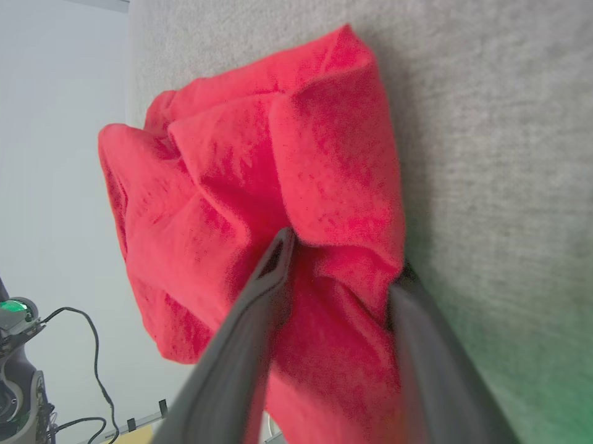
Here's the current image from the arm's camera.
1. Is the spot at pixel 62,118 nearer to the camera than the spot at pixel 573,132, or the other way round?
The spot at pixel 573,132, it seems.
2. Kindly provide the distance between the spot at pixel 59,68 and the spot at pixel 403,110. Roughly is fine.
Just about 1.02 meters.
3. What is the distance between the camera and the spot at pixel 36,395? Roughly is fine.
The camera is 0.28 meters from the spot at pixel 36,395.
